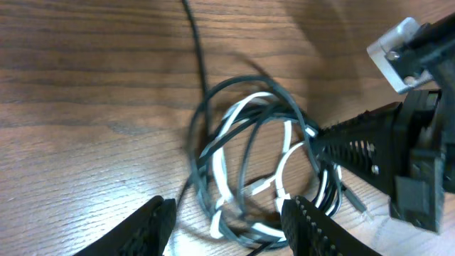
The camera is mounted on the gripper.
Ignoring sideways offset, the coil @ 244,153 is ahead of the fingertips along the gripper's pointing direction by 11.2 centimetres.
The lateral move that lines the hand up with the coil @ 244,153 is 1.5 centimetres to the right.
